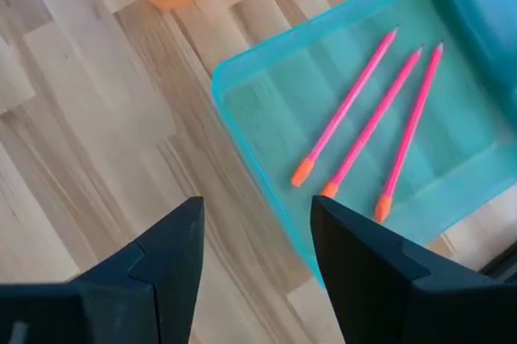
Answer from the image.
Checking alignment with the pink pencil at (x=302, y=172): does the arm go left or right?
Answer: The pink pencil at (x=302, y=172)? right.
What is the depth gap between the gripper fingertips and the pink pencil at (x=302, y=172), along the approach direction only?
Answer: 0.19 m along the approach axis.
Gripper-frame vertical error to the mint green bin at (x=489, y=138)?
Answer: It's 0.05 m down in the gripper's frame.
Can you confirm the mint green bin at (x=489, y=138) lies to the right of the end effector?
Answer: yep
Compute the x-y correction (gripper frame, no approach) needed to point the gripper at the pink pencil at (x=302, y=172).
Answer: Shift 0.05 m right and 0.07 m down.
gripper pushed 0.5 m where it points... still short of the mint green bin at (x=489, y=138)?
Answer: nope
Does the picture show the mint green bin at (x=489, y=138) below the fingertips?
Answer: Nope.
